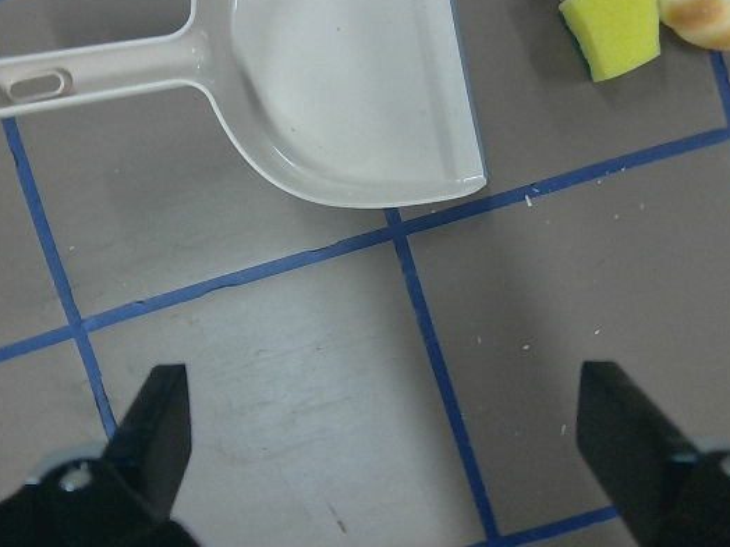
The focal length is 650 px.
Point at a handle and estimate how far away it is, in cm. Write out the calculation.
Position in the image: (57, 80)
Endpoints: (85, 48), (93, 100)
Span in pixels = sqrt((93 - 85)^2 + (100 - 48)^2) = 53 px
Actual span ≈ 3.2 cm
Distance = focal length * actual span / span in pixels = 650 * 3.2 / 53 = 39.2 cm
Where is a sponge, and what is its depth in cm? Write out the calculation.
Position in the image: (609, 14)
Endpoints: (579, 41), (657, 4)
Span in pixels = sqrt((657 - 579)^2 + (41 - 4)^2) = 86 px
Actual span ≈ 5.4 cm
Distance = focal length * actual span / span in pixels = 650 * 5.4 / 86 = 40.8 cm
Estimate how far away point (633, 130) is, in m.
0.448
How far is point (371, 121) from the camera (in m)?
0.450
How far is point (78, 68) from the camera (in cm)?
38.5
